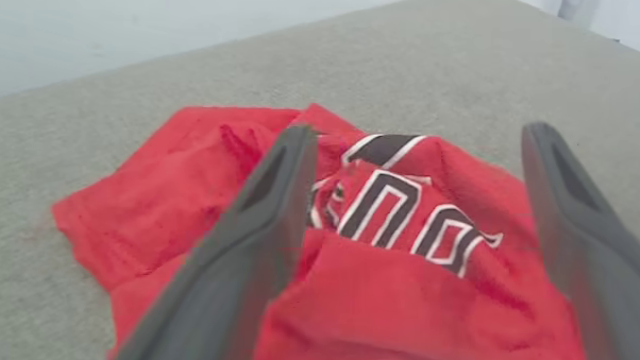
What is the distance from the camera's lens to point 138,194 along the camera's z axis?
253mm

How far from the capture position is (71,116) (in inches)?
13.86

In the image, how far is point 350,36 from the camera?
456 millimetres

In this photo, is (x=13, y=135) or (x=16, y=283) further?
(x=13, y=135)

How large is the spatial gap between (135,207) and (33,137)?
0.12 meters

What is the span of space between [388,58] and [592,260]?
0.37 m

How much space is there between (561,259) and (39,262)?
24.3cm

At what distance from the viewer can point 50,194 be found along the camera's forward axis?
295 millimetres

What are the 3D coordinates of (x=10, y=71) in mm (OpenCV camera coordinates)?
(-284, -103, 535)

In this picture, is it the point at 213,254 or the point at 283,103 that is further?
the point at 283,103

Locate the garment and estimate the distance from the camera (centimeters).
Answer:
(409, 291), 18.8 centimeters

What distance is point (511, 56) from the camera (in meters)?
0.44

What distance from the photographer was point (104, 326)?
0.777 feet

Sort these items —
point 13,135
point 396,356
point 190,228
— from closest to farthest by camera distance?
point 396,356 < point 190,228 < point 13,135

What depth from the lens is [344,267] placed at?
19.8cm

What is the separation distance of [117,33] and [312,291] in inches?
18.08

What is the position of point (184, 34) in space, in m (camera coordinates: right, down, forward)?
(-0.149, -0.162, 0.601)

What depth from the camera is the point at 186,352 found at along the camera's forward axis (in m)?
0.07
